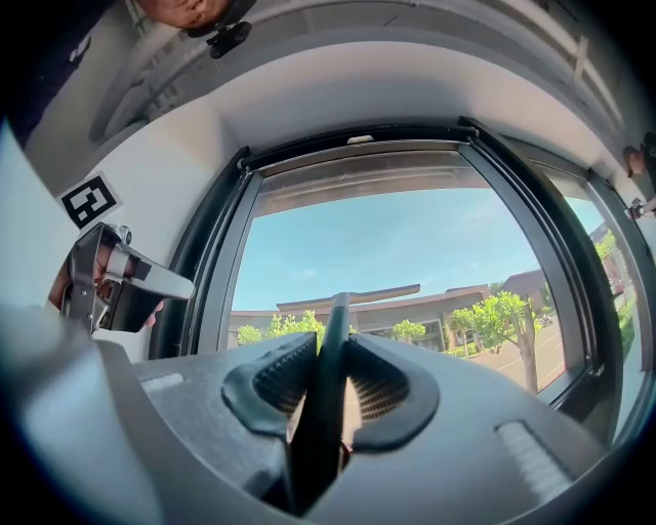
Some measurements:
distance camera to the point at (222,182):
379 mm
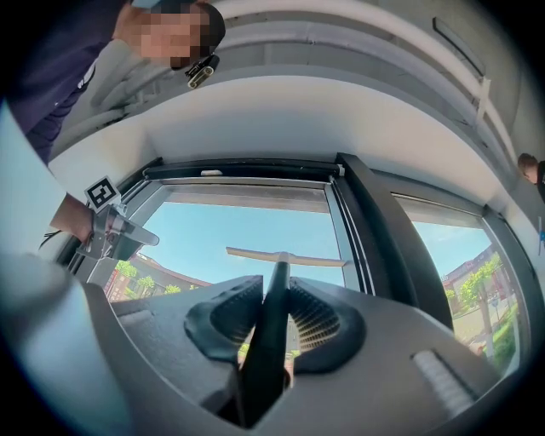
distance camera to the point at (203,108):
344 mm
